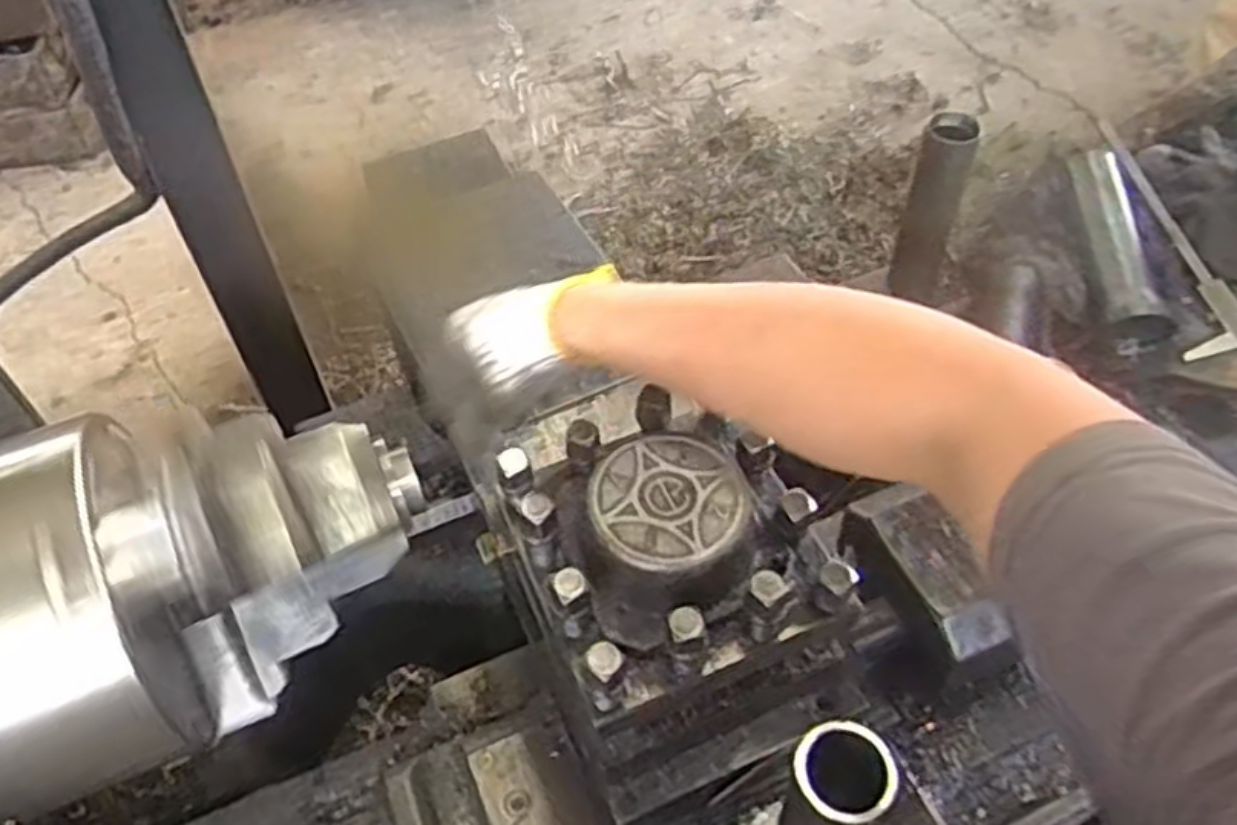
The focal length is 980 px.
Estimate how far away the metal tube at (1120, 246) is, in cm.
85.2
